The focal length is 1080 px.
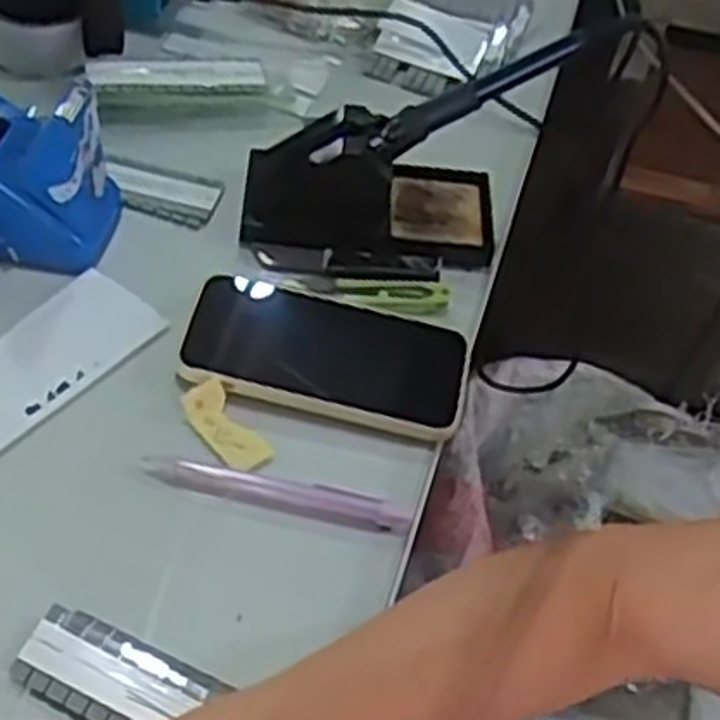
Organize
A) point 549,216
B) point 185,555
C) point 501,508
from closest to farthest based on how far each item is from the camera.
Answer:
point 185,555 < point 501,508 < point 549,216

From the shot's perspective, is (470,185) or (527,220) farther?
(527,220)

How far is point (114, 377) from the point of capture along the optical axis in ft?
1.977

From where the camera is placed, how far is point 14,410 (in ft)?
1.894

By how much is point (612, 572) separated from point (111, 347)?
0.319m

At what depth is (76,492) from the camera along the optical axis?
55.0cm

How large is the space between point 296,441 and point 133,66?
32.7 centimetres

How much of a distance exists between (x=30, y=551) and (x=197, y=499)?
9.1cm

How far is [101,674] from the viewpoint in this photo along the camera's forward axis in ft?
1.595

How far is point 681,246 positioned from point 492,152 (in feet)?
2.358

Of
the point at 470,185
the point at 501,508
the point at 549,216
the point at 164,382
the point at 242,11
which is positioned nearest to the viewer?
the point at 164,382

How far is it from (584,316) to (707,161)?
37.4cm

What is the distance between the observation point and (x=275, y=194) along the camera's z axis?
69.1 centimetres

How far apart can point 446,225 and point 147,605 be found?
33.1 centimetres

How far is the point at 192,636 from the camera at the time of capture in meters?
0.514

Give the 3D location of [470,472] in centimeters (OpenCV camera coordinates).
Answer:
(10.2, 10.7, 103.6)

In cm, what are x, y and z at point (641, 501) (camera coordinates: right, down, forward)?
(26.4, 13.6, 105.9)

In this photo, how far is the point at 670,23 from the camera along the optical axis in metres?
1.215

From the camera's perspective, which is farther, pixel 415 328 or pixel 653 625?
pixel 415 328

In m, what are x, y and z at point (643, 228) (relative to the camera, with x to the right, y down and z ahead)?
(0.360, -0.167, 1.451)

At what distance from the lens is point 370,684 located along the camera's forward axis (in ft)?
1.344

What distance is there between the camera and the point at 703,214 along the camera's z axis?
56.08 inches

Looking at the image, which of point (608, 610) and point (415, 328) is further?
point (415, 328)
